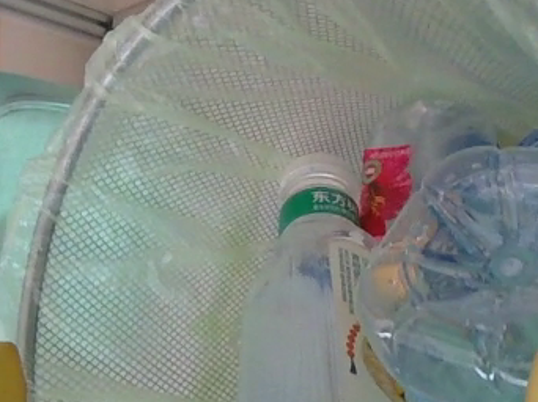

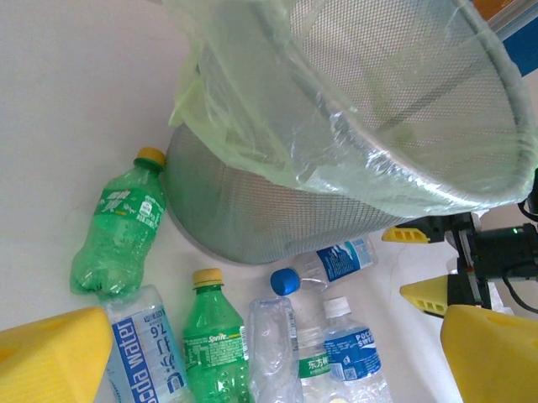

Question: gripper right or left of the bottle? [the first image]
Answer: left

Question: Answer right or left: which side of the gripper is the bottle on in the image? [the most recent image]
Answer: left

